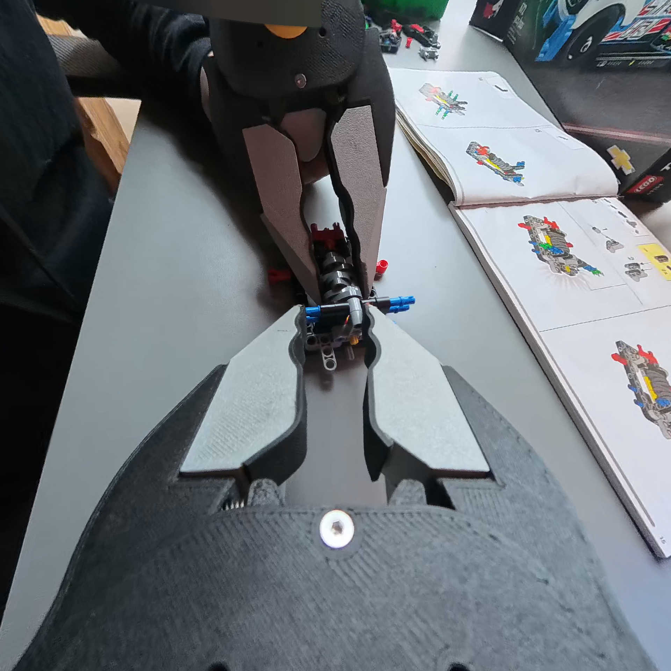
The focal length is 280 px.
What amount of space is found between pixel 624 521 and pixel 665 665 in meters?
0.056

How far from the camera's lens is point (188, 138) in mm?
258

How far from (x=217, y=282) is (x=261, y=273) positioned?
31mm

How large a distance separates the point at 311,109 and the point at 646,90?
352mm

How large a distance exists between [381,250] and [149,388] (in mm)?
185

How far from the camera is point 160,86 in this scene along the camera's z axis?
0.251 m

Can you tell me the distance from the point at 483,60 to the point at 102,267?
1.881 ft

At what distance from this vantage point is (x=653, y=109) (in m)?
0.268

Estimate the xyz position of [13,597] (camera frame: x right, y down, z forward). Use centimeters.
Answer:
(-13.1, 10.7, 11.5)

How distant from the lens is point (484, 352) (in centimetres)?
19.6

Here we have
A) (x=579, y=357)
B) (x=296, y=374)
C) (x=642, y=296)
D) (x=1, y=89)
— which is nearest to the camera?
(x=296, y=374)

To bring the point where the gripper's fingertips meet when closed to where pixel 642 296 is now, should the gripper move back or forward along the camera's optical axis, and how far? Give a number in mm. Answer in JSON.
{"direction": "forward", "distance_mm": 80}

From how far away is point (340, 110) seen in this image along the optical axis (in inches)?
6.00

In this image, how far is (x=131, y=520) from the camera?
54 mm

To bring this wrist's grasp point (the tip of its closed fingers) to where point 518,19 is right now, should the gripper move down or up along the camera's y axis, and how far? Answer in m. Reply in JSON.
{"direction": "up", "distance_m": 0.470}

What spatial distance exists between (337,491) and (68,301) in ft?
0.645

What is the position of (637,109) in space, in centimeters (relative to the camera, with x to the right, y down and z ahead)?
(30.1, -22.5, 28.0)

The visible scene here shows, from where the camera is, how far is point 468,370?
0.615 feet

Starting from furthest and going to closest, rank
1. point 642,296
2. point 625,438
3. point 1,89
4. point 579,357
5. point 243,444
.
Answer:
point 642,296 → point 579,357 → point 625,438 → point 1,89 → point 243,444

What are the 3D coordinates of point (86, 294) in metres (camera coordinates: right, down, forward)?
(-0.166, -0.028, 0.187)

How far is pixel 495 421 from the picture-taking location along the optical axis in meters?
0.075

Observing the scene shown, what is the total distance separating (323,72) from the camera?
139 mm

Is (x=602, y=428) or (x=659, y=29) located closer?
(x=602, y=428)

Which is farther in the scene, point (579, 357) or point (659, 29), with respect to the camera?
point (659, 29)

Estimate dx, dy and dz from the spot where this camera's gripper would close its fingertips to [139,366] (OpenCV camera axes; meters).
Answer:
(-0.113, 0.032, 0.010)

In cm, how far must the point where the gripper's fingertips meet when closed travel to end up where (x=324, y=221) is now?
11.4

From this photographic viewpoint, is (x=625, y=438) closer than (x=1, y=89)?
No
